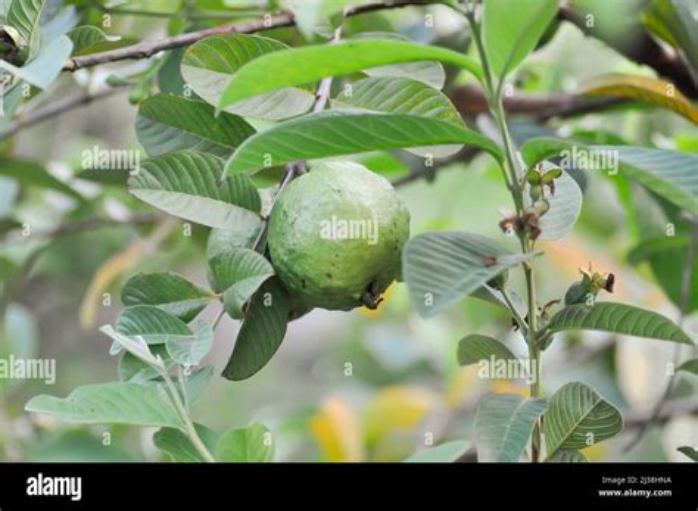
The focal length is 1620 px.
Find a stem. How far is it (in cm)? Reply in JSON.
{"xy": [523, 239], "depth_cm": 72.8}
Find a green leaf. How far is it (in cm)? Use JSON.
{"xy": [346, 137], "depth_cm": 70.5}
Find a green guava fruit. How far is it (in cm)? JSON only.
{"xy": [337, 236], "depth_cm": 75.1}
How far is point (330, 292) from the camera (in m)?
0.758
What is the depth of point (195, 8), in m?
0.995
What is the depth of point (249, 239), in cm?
78.6
